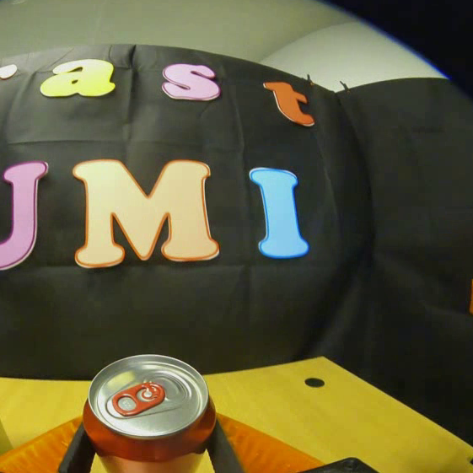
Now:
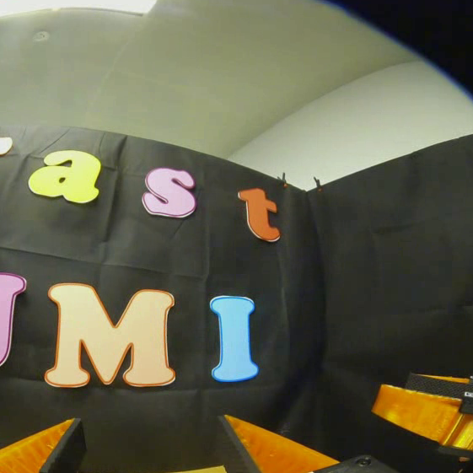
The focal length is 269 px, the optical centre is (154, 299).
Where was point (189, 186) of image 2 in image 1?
[210, 76]
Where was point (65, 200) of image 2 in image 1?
[80, 96]
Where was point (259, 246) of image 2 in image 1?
[294, 129]
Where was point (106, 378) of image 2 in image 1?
[143, 253]
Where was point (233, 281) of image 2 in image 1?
[272, 155]
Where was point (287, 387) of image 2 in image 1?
[341, 270]
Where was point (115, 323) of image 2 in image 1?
[147, 193]
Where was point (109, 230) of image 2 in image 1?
[131, 114]
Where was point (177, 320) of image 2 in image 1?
[215, 191]
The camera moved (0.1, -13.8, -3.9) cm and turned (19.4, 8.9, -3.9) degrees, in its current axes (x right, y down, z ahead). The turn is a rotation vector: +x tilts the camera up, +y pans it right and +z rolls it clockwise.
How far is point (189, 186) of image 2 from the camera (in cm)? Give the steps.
In image 1: (210, 76)
Lens distortion: too large to triangulate
Depth ≈ 85.7 cm
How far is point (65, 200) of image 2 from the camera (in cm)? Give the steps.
In image 1: (80, 96)
Lens distortion: too large to triangulate
Depth ≈ 72.6 cm
